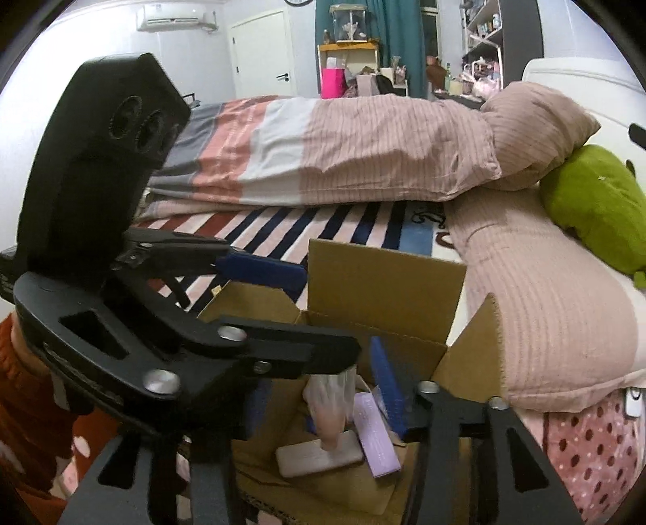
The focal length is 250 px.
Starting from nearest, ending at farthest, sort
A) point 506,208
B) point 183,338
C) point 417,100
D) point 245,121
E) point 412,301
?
1. point 183,338
2. point 412,301
3. point 506,208
4. point 417,100
5. point 245,121

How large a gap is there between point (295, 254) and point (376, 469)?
1.255 ft

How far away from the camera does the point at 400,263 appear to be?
0.184 metres

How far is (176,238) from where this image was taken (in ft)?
0.429

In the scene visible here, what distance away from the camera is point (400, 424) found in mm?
66

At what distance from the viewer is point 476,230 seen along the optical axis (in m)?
0.392

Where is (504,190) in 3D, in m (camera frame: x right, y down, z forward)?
(0.415, -0.194, 0.426)

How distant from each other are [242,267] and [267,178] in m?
0.459

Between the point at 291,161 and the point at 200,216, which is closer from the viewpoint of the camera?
the point at 291,161

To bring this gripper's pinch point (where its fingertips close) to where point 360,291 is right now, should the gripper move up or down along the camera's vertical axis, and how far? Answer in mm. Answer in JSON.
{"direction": "up", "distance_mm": 23}

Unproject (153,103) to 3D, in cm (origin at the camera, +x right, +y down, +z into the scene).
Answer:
(-7.0, -7.2, 6.7)

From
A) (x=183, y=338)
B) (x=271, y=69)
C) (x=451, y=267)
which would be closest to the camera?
(x=183, y=338)

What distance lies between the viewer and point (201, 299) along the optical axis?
15.62 inches

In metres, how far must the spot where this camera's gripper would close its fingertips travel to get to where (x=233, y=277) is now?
0.068

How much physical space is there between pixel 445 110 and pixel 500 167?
0.196 meters

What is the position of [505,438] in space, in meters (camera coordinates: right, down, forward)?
(0.058, 0.052, 0.049)

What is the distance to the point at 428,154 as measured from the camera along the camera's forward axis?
41.1cm

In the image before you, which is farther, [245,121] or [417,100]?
[245,121]

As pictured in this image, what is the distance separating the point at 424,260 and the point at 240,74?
376.6 centimetres

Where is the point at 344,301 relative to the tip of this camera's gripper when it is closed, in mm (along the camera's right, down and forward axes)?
(19, -14, 85)

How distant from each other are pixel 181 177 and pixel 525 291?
818 mm

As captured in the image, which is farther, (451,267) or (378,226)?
(378,226)

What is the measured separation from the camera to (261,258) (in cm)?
15.3

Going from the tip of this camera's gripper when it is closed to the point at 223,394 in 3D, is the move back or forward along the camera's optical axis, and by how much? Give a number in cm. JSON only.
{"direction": "back", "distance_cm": 6.8}

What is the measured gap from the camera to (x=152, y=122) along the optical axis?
75 mm

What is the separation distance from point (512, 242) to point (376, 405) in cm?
34.0

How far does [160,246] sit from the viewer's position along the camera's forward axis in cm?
11.1
